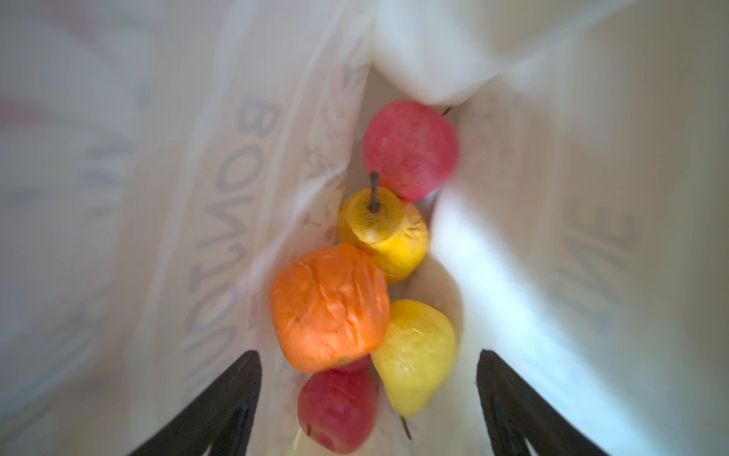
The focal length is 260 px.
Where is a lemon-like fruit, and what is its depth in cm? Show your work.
Pixel: (414, 360)
Endpoints: (393, 406), (433, 308)
Size in pixels = √((433 - 393)² + (406 - 308)²) = 106 px
Actual size ≈ 6.3 cm
Distance from the camera = focal length × actual size / size in pixels = 260 × 6.3 / 106 = 15.5 cm
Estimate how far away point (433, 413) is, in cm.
17.0
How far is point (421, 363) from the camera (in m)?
0.148
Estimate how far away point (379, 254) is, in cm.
16.0
